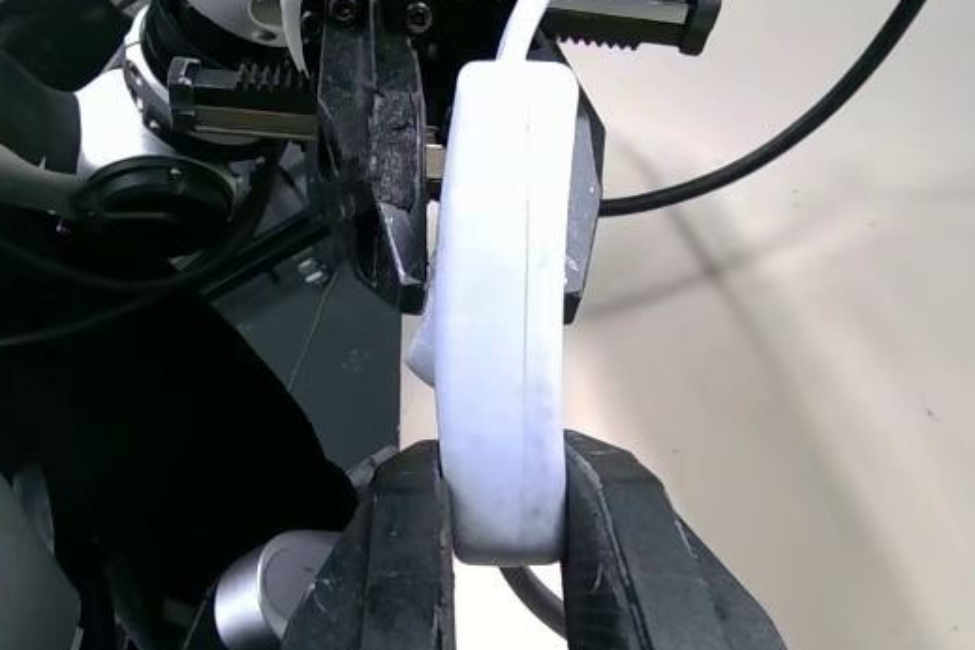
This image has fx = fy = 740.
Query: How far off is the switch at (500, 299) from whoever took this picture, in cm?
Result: ~8.3 centimeters
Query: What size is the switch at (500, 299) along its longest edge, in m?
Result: ~0.062 meters
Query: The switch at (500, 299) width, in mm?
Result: ~15 millimeters
